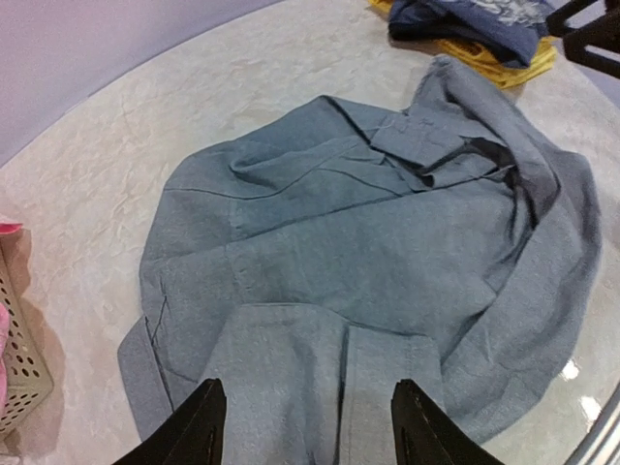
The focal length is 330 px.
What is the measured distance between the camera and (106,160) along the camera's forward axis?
33.3 centimetres

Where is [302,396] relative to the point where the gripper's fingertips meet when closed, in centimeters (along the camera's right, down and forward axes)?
(-0.4, 6.5, 11.6)

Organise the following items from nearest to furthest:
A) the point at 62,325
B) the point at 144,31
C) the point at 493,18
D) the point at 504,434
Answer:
1. the point at 504,434
2. the point at 62,325
3. the point at 493,18
4. the point at 144,31

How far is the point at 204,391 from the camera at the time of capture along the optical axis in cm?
8.1

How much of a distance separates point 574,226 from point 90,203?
19.71 inches

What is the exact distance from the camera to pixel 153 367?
0.234 metres

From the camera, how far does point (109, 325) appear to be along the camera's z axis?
0.260 m

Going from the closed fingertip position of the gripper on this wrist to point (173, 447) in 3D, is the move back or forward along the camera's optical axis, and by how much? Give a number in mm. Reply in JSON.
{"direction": "back", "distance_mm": 36}

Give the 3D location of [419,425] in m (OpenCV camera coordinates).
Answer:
(0.028, 0.049, 0.068)

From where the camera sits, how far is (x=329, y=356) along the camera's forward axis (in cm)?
21.9

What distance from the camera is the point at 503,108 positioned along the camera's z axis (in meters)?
0.297

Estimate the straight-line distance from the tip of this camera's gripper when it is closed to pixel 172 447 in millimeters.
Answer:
47

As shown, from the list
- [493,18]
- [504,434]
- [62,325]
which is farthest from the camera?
[493,18]

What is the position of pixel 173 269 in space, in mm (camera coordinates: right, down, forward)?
(-113, 36, 263)

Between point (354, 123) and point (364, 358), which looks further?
point (354, 123)

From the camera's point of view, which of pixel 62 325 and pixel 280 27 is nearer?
pixel 62 325

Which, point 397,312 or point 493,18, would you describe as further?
point 493,18

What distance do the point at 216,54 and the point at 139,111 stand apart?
5.20 inches

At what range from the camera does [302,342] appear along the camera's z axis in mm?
228

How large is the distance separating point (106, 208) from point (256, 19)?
0.351 m

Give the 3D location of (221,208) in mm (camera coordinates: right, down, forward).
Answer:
(-78, -17, 291)

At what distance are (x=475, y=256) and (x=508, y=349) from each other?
0.087 m

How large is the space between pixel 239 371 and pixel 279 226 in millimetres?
128

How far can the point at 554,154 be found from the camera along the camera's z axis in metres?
0.311

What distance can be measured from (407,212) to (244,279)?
0.139 metres

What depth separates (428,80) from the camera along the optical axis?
33.6 centimetres

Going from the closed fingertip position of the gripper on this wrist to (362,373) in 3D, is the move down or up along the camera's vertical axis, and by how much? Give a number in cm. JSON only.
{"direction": "down", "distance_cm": 4.9}
